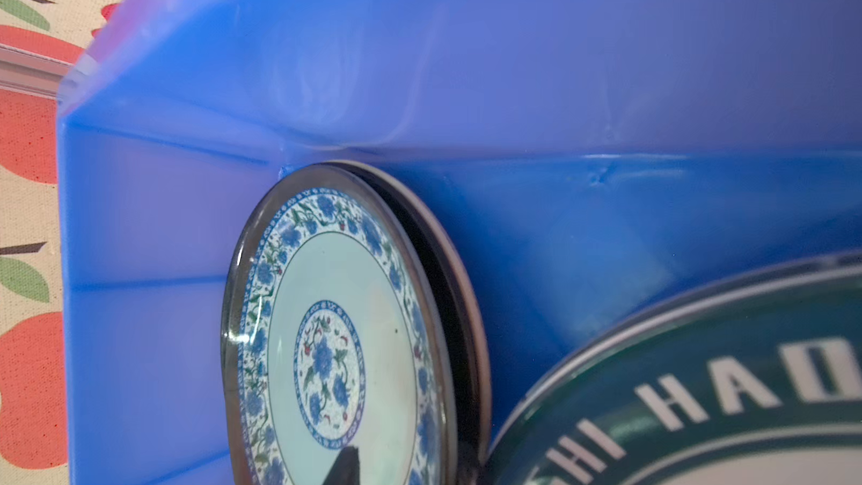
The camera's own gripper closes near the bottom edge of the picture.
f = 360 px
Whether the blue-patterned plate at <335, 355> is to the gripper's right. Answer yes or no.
no
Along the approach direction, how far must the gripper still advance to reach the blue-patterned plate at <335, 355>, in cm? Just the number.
5.2
